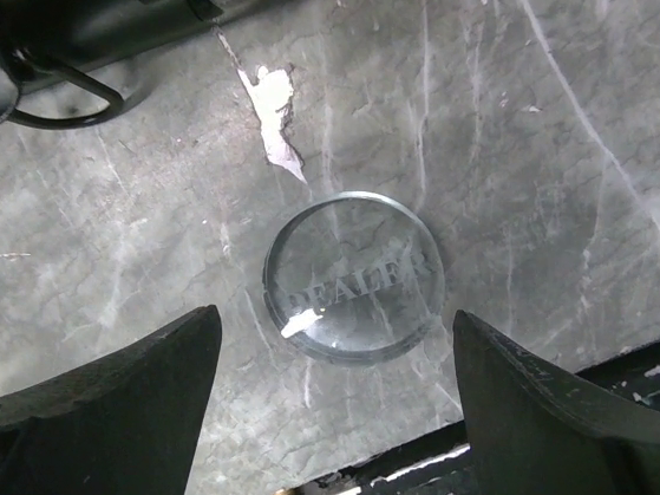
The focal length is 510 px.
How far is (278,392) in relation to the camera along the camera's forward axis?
0.603 ft

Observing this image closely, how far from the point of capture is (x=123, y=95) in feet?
0.514

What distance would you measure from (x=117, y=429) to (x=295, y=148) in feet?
0.316

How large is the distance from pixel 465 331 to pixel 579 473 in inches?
2.60

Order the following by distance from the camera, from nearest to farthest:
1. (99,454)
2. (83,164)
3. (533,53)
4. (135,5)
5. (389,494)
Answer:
(99,454) < (135,5) < (533,53) < (83,164) < (389,494)

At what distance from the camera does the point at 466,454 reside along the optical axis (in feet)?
0.604

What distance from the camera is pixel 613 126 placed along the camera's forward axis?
14.6 centimetres

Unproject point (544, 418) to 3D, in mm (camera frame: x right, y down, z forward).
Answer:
(33, 27, 76)

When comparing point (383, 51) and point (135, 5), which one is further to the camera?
point (383, 51)

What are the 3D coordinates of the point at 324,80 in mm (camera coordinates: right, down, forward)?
(-1, -48, 150)

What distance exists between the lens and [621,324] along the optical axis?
0.165 m

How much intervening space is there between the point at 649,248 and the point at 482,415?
8.8 centimetres

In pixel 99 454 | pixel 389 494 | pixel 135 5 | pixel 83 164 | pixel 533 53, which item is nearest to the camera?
pixel 99 454

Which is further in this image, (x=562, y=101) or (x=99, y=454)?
(x=562, y=101)

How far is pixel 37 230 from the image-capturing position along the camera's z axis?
0.173m

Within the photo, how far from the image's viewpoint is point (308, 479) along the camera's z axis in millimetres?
195

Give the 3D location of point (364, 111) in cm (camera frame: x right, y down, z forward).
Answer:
(1.0, -4.0, 15.2)

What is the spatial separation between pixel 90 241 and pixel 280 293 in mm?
65

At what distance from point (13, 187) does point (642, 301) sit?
20.8 cm

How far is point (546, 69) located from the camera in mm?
143

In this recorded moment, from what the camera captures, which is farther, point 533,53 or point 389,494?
point 389,494

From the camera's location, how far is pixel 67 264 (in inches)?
6.90

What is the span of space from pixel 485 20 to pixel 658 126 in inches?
2.36
